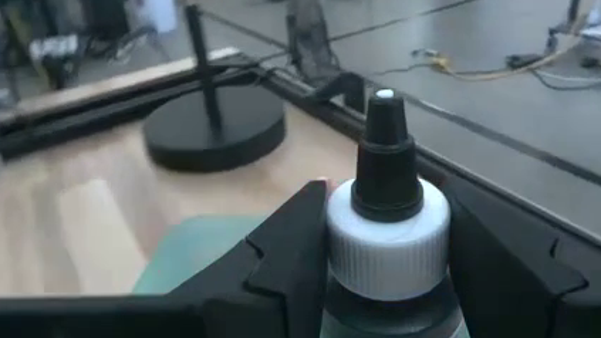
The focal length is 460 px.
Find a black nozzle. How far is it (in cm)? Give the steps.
Location: (385, 188)
Endpoints: (387, 90), (387, 220)
Apparent span = 220 - 90 = 130 px
True span ≈ 2.6 cm
Distance = focal length × true span / apparent span = 460 × 2.6 / 130 = 9.2 cm
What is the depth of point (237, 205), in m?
0.399
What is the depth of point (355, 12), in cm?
415.4
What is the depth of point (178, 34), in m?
3.752
